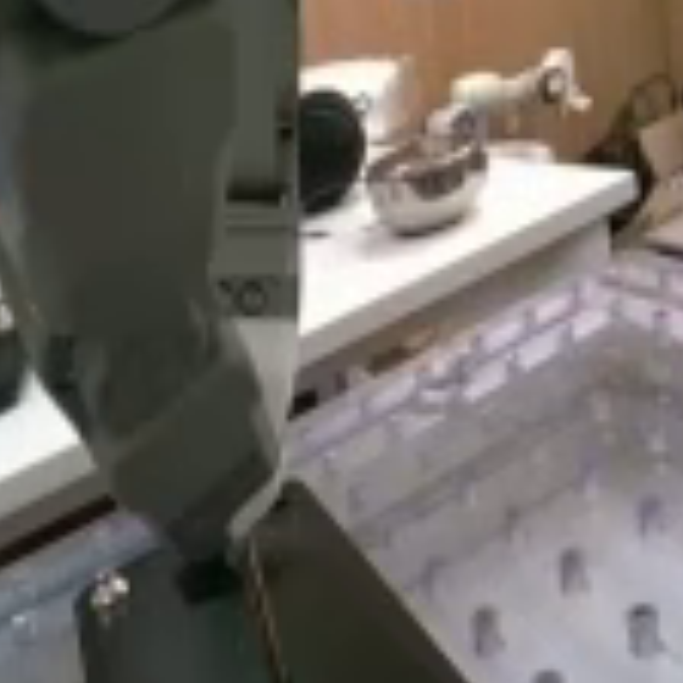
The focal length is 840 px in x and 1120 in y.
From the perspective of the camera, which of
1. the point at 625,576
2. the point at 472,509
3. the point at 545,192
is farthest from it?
the point at 545,192

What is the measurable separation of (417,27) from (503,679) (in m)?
2.647

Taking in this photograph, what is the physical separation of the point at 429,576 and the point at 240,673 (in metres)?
0.056

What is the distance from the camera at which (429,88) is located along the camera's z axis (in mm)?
2738

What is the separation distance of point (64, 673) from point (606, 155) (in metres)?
3.094

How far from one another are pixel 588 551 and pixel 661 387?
0.242ft

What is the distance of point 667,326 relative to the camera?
0.976 ft

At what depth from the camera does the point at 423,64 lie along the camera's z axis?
2.713 m

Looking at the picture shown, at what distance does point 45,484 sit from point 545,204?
0.430 meters

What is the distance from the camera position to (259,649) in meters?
0.198

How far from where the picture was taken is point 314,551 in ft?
0.733

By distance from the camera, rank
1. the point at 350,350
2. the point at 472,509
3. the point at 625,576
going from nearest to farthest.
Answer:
the point at 625,576 < the point at 472,509 < the point at 350,350

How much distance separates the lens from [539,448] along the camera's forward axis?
0.258 meters

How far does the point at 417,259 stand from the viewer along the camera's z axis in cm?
69.1

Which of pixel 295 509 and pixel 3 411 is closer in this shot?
pixel 295 509

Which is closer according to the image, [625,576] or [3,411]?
[625,576]

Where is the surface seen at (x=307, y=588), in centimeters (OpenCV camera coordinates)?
(-0.8, 4.5, 21.1)

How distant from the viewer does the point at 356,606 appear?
0.199 m

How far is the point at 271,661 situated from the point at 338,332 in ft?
1.561

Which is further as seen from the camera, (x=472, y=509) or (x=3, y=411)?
(x=3, y=411)

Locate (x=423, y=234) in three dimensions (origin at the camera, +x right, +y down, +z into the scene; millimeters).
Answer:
(75, -73, 750)

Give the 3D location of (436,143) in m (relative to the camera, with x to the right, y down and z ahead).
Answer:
(0.090, -0.142, 0.784)

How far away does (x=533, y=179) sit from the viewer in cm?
79.0
